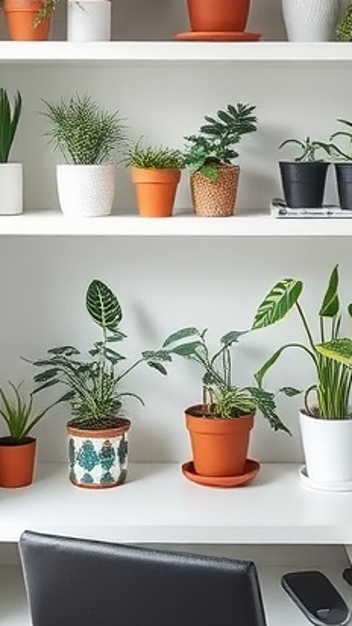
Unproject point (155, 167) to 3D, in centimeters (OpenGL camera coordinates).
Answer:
(-4, 28, -229)

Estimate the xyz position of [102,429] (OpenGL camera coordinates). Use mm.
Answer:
(-143, -225, -2391)

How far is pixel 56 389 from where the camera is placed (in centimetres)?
260

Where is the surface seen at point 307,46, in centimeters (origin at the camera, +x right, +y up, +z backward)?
(24, 49, -216)

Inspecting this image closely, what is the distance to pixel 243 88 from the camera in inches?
97.1

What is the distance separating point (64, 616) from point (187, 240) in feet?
3.14

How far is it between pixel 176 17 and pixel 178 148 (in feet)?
0.92

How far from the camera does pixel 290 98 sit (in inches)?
96.9

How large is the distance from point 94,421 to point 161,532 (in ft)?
1.12

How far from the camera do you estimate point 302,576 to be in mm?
2412

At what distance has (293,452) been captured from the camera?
2572 mm

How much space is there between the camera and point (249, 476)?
7.85ft

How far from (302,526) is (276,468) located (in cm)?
37

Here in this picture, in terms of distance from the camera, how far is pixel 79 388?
2475 millimetres

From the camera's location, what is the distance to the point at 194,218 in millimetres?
2279

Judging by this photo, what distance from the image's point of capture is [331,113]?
246 centimetres

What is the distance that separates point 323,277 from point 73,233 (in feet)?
1.92
